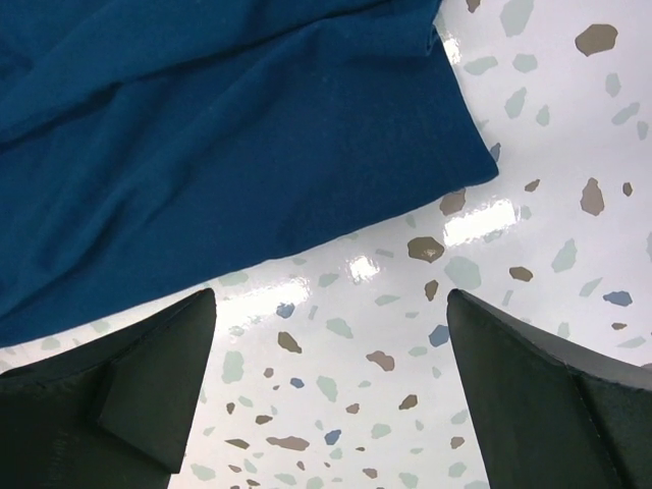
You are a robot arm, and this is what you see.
**Question:** Estimate the camera's range to point <36, 98>.
**Answer:** Approximately 21.7 centimeters

**Question:** For point <633, 279> and point <2, 227>, which is farther from the camera?
**Answer:** Point <2, 227>

**Question:** Any idea how far point <280, 111> is from point <473, 165>?
**Answer:** Approximately 11.1 centimeters

**Question:** Please compute the straight-line distance between point <633, 279> and point <36, 98>.
**Answer:** Approximately 35.0 centimeters

**Question:** What is the direct line distance between point <2, 227> and point <85, 442>?
**Answer:** Approximately 27.1 centimeters

**Question:** Of point <85, 442> and point <627, 161>, which one is farther from the camera?
**Answer:** Point <627, 161>

